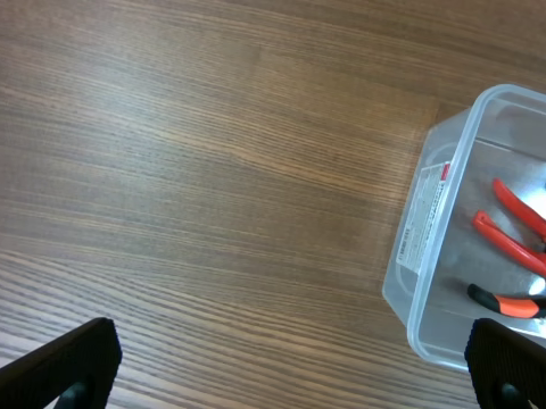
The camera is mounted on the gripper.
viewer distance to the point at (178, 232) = 32.4cm
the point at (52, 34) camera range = 31.7cm
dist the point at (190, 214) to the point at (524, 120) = 30.9cm
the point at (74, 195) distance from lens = 32.3cm
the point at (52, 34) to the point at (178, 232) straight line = 19.4cm
